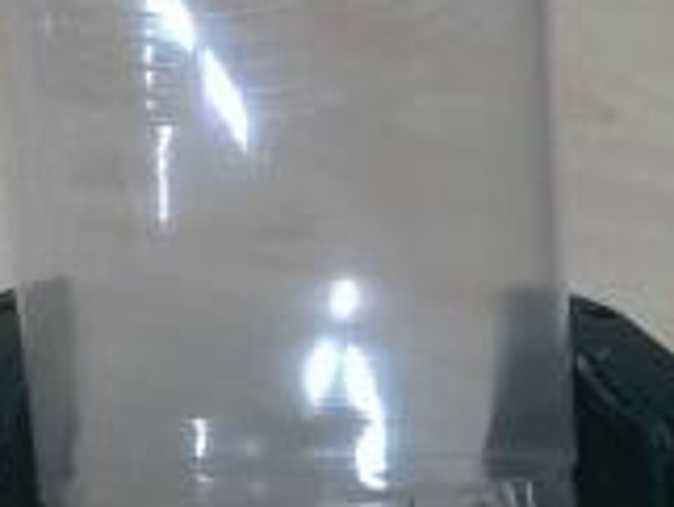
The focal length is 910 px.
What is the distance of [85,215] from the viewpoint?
0.08 metres

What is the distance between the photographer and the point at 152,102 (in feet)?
0.25

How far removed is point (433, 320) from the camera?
79mm

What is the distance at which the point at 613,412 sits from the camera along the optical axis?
0.08 metres

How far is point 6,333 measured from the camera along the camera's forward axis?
88mm

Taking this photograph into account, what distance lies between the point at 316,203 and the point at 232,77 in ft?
0.04

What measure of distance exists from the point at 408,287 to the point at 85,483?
0.03 meters

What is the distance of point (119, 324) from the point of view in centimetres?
7.5

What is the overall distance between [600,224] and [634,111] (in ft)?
0.12

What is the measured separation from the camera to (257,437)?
0.07 metres

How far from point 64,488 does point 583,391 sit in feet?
0.16

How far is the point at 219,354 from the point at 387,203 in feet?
0.06

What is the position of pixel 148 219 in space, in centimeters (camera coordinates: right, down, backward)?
(-1.6, -0.3, -7.6)

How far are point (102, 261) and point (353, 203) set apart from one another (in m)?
0.02

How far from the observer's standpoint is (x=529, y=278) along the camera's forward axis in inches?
3.31

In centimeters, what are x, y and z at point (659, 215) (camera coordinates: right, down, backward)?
(7.0, -0.8, -21.7)

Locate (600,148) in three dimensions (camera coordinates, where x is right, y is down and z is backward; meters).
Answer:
(0.059, -0.024, -0.224)

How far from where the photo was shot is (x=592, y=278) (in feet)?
0.67
